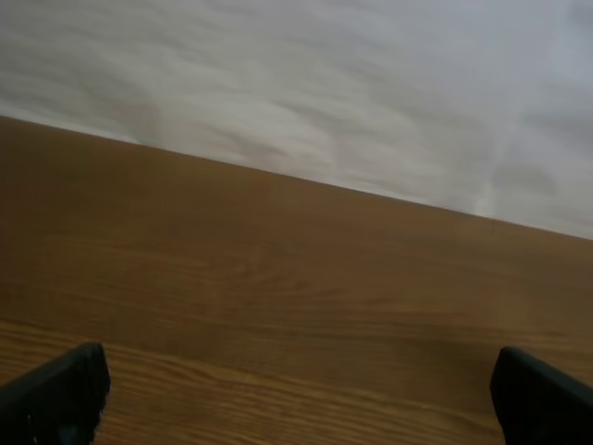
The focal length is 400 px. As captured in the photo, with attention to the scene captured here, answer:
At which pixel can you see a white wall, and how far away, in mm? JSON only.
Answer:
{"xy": [341, 99], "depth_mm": 581}

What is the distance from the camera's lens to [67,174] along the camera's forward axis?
0.510m

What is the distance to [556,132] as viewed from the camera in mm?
576

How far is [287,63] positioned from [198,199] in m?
0.229

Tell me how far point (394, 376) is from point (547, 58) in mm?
478

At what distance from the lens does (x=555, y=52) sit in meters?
0.530

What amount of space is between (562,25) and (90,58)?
0.646 m

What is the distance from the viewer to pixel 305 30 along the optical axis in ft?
1.773

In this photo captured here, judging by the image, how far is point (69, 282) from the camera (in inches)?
13.82

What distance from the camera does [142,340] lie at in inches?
12.30

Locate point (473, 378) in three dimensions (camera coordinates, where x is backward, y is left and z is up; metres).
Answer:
(-0.341, -0.152, -0.134)

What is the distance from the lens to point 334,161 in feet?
2.056

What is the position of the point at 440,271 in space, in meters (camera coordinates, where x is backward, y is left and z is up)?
(-0.478, -0.172, -0.058)

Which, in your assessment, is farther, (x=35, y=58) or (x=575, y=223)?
(x=575, y=223)

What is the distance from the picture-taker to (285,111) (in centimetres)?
59.6

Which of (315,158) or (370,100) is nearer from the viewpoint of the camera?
(370,100)

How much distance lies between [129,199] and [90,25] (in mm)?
269

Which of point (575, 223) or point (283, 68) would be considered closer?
point (283, 68)
